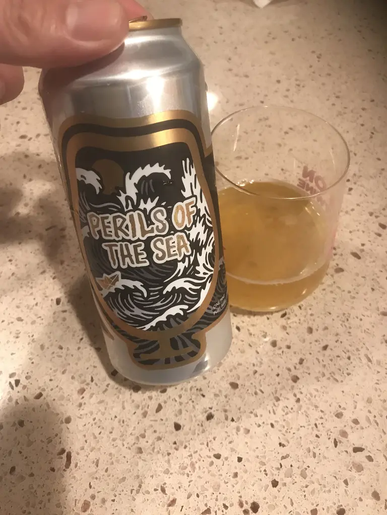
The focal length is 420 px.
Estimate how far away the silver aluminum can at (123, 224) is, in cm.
19.5
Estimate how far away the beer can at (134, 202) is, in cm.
19.5
